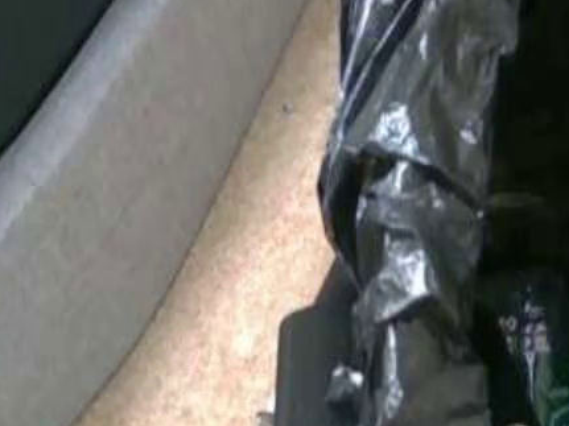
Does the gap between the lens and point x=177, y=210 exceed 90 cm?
no
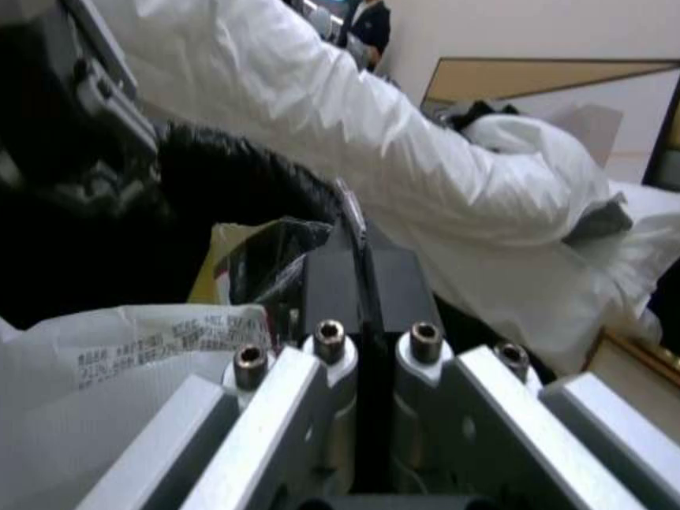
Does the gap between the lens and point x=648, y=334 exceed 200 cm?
no
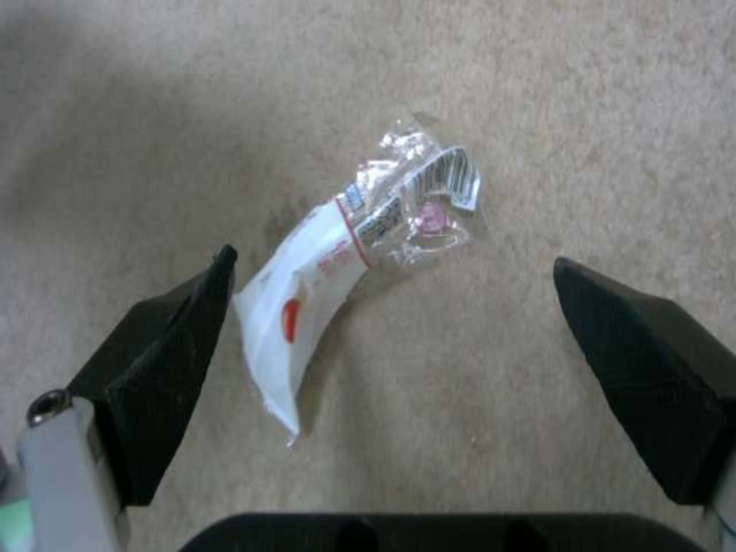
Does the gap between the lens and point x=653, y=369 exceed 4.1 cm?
yes
